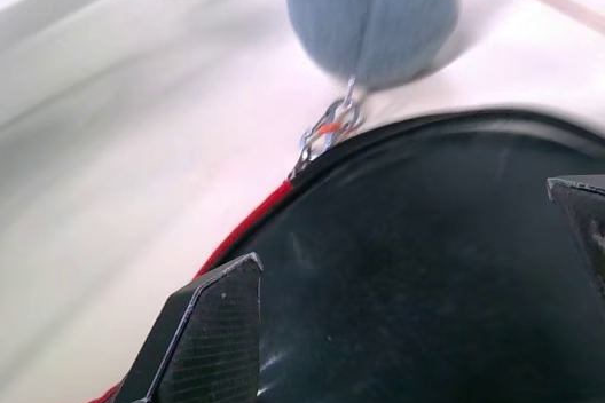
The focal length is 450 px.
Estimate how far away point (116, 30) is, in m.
0.270
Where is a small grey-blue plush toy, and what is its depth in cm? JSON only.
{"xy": [372, 2], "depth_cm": 18.2}
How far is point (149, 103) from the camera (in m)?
0.231
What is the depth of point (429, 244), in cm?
16.6
